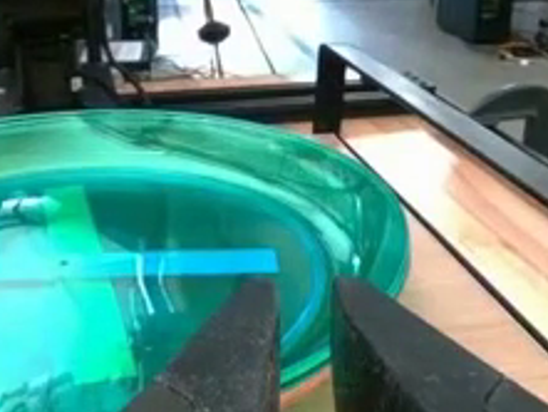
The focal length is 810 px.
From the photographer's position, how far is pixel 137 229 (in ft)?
0.680

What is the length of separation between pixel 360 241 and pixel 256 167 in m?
0.051

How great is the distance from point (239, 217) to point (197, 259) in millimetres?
23

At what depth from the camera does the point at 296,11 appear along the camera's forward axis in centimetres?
553.3

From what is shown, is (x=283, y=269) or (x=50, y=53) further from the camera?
(x=50, y=53)

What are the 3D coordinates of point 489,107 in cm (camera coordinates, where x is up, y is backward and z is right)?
(8.7, -71.9, 19.0)

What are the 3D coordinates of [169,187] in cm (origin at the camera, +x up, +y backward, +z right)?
(0.5, -22.6, -3.0)

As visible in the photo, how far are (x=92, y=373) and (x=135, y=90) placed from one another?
0.660m

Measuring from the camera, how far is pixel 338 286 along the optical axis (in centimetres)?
10.5

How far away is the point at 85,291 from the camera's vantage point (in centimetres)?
17.7

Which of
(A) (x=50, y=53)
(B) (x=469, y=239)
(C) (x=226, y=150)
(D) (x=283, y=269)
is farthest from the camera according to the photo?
(A) (x=50, y=53)

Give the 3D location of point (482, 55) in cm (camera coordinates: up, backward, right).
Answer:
(87.1, -468.0, 119.5)

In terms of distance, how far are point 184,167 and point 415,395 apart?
0.539ft

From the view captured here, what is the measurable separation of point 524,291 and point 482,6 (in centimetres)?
475.1

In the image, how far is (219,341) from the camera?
3.32 inches

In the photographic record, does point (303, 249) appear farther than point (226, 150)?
No

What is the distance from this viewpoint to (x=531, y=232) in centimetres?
56.9

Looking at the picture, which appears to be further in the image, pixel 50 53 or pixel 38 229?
pixel 50 53

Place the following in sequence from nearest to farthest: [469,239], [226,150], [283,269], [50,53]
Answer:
[283,269]
[226,150]
[469,239]
[50,53]

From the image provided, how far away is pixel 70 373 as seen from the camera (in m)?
0.153

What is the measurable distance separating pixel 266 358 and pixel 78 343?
8.9 cm

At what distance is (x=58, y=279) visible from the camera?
182 millimetres

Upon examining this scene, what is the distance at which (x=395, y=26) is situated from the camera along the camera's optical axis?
5335 mm
